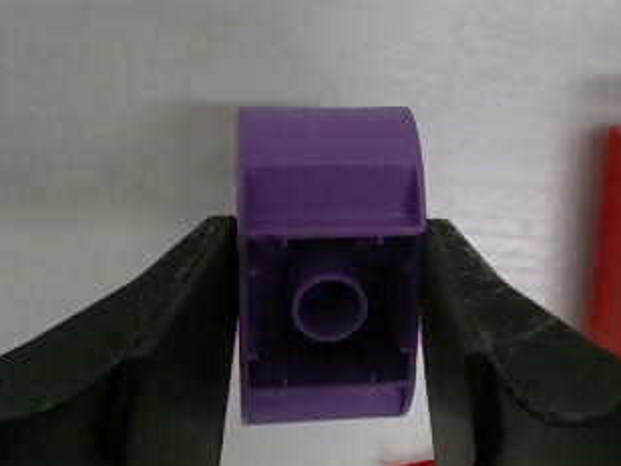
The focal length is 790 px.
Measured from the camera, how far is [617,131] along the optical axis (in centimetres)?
17.6

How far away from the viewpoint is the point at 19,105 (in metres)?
0.174

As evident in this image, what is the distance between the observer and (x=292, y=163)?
13.3 cm

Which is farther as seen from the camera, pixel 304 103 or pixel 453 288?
pixel 304 103

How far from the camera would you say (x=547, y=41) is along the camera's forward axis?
17.5cm

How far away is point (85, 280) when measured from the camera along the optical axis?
19.1cm

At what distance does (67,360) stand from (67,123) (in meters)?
0.103

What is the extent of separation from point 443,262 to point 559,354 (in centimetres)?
3.6

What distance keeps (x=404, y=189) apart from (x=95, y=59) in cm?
7.9

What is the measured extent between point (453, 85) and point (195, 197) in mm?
65

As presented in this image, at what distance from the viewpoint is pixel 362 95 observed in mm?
177

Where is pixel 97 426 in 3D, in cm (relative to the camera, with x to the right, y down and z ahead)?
(-1.8, 1.6, 6.9)

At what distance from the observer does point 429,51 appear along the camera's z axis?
0.174m

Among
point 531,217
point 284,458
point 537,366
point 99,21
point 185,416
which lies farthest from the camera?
point 284,458

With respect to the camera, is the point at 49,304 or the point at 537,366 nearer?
the point at 537,366

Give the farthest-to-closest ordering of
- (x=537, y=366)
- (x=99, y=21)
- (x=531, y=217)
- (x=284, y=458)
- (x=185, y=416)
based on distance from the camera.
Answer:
(x=284, y=458)
(x=531, y=217)
(x=99, y=21)
(x=185, y=416)
(x=537, y=366)

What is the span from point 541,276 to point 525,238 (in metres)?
0.012

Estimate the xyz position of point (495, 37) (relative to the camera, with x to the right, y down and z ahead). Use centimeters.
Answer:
(4.2, -4.5, 17.4)

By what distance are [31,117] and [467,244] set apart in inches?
4.08

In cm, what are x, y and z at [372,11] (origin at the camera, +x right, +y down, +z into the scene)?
(1.4, -4.9, 17.0)

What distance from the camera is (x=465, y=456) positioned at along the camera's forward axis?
0.276 feet

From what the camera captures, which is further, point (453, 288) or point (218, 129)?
point (218, 129)

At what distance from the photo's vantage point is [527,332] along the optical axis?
0.089 meters
